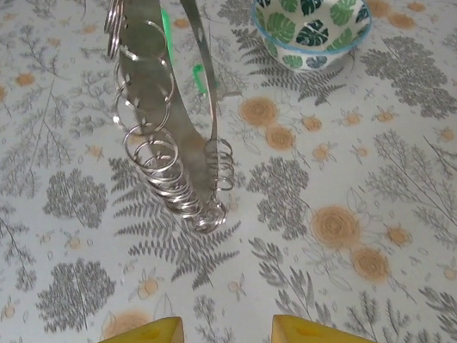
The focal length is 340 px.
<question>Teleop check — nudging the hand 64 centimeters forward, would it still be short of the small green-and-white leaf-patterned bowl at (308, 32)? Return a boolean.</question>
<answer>false</answer>
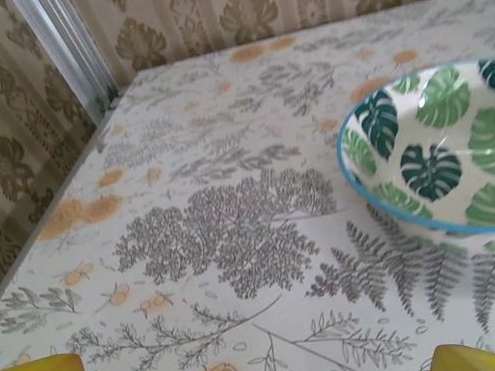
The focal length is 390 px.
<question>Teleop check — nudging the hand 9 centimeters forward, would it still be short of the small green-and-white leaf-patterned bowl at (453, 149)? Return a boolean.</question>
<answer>true</answer>
